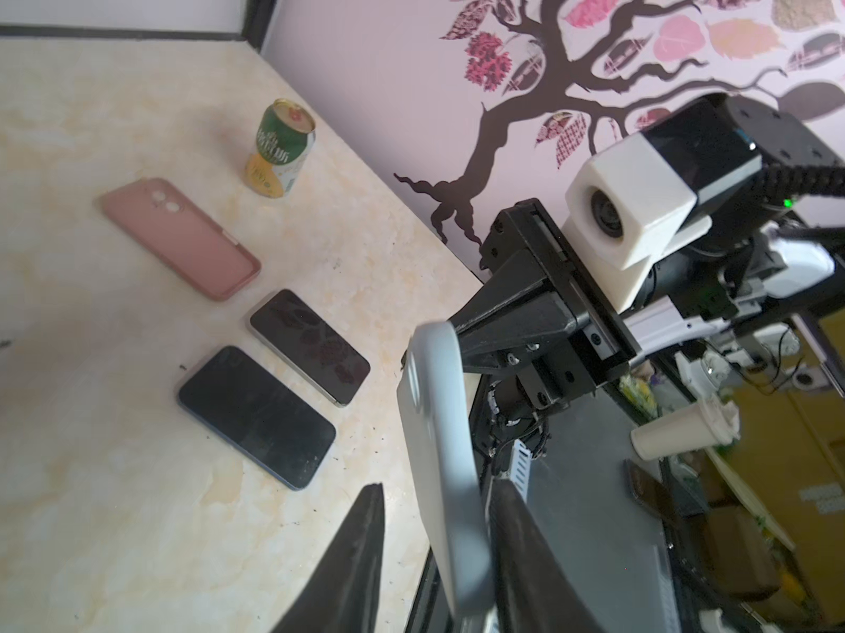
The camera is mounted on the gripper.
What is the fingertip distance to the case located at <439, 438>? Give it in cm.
1.7
